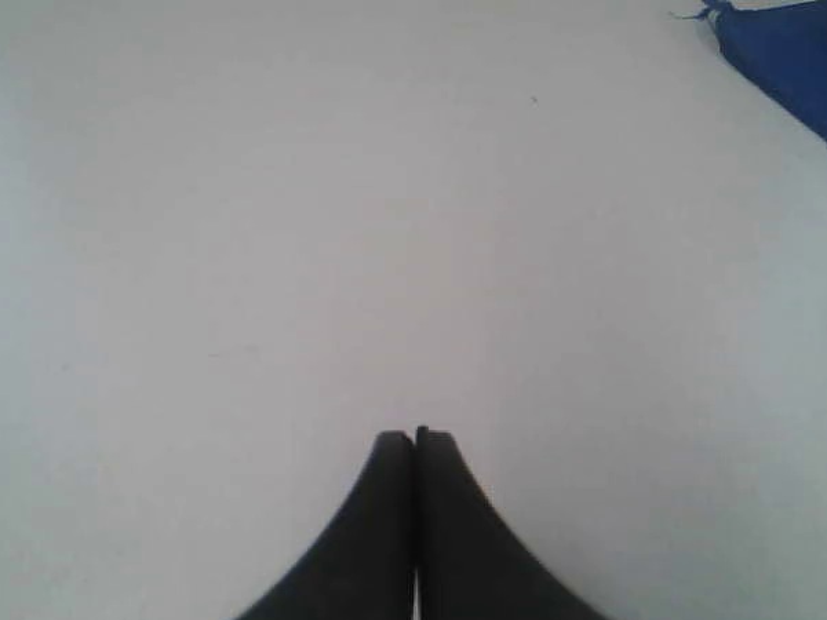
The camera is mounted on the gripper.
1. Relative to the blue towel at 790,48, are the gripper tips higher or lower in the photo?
lower
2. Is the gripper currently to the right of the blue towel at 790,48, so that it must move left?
no
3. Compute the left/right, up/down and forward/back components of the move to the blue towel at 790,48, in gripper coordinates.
9.0 in to the right; 2.7 in up; 13.1 in forward
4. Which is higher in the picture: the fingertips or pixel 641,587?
the fingertips
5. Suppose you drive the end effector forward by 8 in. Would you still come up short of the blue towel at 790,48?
yes
